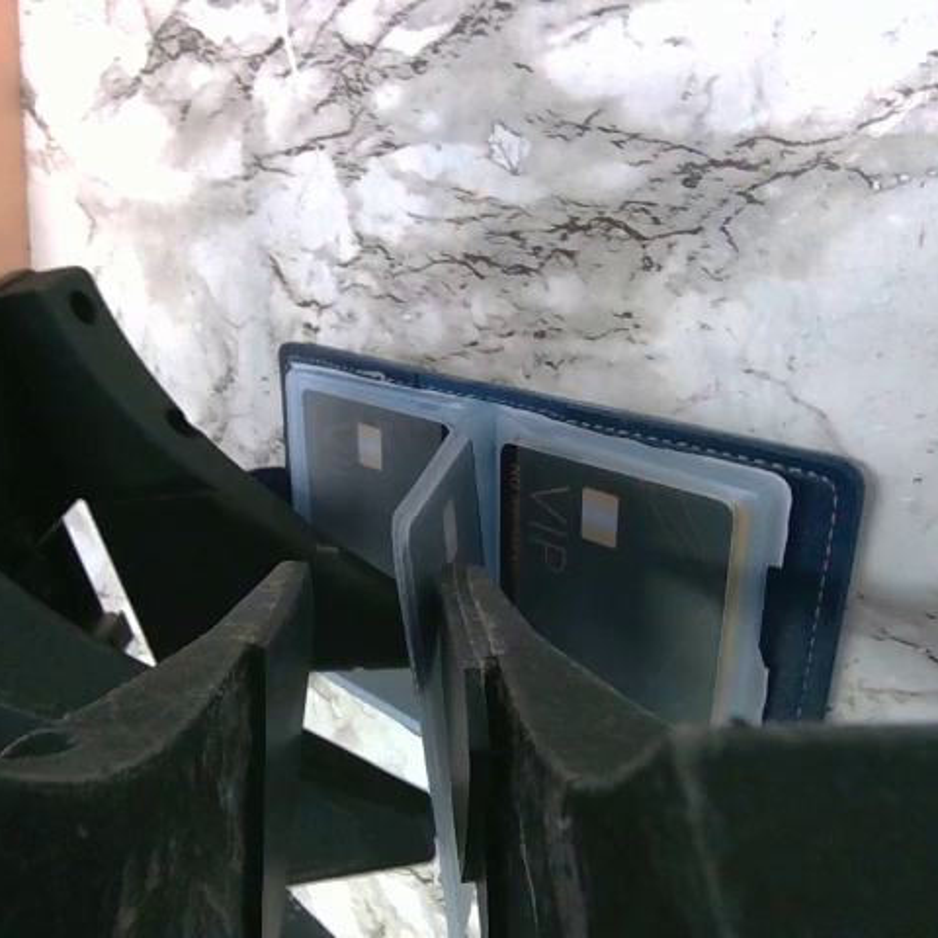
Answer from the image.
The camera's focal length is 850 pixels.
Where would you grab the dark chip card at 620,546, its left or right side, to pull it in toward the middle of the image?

Left.

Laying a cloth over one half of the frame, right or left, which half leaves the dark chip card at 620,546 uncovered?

Left.

